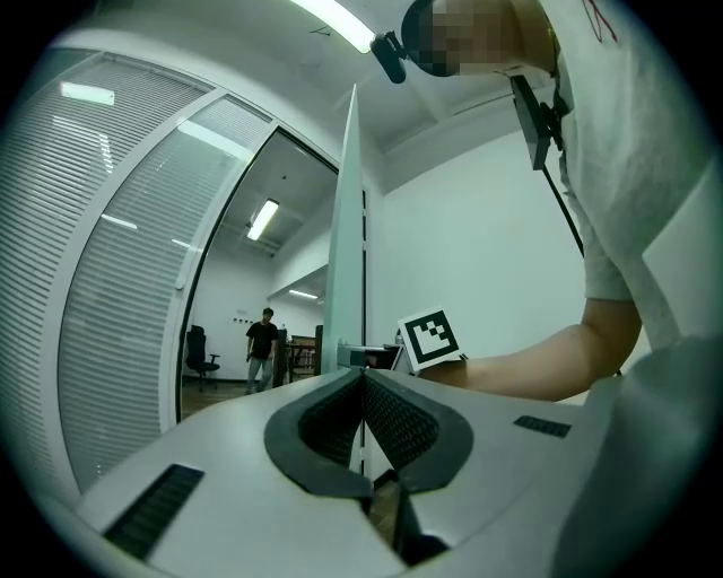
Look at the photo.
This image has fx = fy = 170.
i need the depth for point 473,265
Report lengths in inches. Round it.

36

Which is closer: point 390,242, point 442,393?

point 442,393

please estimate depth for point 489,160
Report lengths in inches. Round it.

39

